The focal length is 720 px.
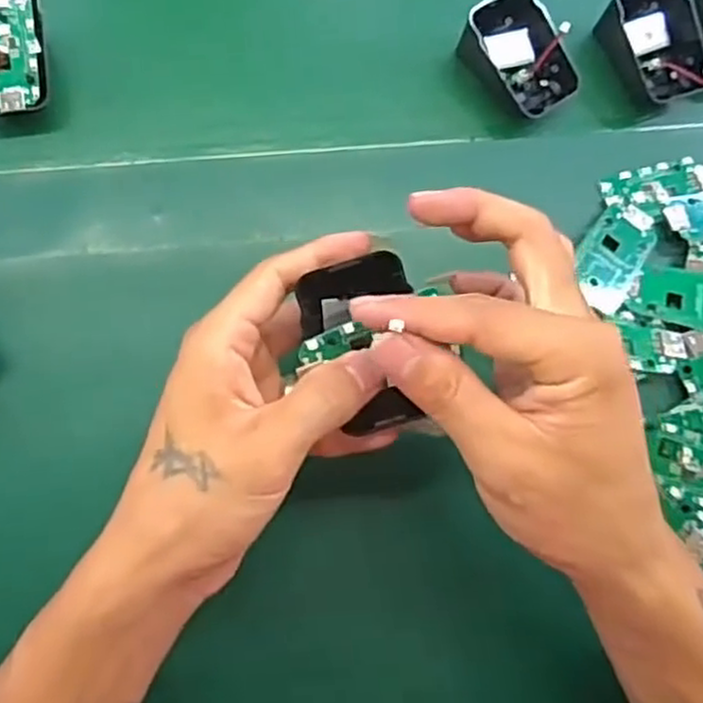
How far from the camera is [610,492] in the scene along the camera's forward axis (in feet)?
0.873

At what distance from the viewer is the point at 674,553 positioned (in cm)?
28.3

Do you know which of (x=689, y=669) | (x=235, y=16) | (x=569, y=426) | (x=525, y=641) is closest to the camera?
(x=569, y=426)

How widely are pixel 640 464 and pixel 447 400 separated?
0.212 feet

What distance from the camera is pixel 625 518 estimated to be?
0.884 feet

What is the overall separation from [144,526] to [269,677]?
0.138m

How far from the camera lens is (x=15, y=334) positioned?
350 mm

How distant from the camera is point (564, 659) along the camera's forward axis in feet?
1.182

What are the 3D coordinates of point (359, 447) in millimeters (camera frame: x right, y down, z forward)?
(1, 36, 312)

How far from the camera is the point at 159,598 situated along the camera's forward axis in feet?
0.881

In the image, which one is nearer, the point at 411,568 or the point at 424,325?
the point at 424,325

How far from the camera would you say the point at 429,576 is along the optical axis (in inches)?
14.64

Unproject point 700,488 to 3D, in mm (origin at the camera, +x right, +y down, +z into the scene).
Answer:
(159, 58, 380)

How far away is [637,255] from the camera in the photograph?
39.2 cm

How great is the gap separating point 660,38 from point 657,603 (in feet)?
0.999

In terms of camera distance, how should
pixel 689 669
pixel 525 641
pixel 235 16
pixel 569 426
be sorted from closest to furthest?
pixel 569 426
pixel 689 669
pixel 525 641
pixel 235 16

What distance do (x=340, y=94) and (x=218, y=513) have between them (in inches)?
14.85

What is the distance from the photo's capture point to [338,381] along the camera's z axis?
0.279 m

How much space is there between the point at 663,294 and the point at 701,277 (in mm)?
23

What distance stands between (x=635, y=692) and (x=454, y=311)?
6.49 inches

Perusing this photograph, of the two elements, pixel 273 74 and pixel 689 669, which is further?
pixel 273 74

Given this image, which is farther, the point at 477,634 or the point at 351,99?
the point at 351,99

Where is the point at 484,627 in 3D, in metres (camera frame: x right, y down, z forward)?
(0.056, 0.119, 0.368)
